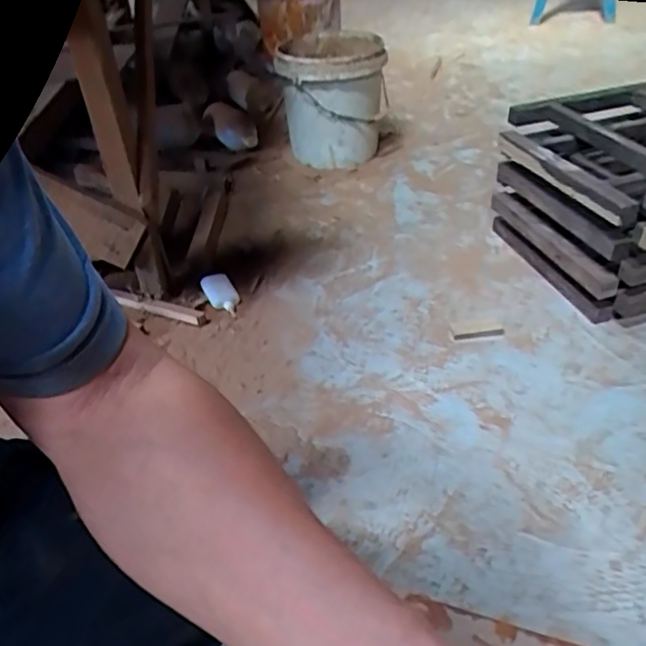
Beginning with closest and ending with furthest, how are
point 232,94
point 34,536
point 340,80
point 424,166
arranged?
point 34,536 < point 340,80 < point 424,166 < point 232,94

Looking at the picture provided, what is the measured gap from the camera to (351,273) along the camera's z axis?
110.8cm

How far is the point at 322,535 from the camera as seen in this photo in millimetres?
298

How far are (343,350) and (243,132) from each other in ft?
2.588

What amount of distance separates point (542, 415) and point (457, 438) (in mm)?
130

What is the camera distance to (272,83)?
179.8 cm

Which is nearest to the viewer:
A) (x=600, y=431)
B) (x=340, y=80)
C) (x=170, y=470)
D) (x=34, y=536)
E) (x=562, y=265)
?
(x=170, y=470)

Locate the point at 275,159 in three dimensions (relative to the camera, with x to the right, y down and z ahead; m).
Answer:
(-0.117, -0.399, 1.457)

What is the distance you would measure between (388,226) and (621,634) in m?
0.826

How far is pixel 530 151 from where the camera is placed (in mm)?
1003

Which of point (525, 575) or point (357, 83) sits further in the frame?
point (357, 83)

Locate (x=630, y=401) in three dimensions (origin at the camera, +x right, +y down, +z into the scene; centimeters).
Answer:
(43.4, 11.1, 84.3)

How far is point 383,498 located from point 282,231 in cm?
67.5

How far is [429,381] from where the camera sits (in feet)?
2.907

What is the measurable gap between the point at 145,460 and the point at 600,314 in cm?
85.4

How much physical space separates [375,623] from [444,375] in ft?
2.149

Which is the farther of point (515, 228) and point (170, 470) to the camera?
point (515, 228)

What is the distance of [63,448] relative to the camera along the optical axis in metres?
0.332

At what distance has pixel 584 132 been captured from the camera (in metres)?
1.002

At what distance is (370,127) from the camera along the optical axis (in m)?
1.386

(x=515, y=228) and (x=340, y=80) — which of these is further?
(x=340, y=80)

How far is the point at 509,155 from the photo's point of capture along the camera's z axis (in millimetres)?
1059

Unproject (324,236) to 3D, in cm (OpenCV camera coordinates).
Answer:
(0.2, -17.7, 121.7)
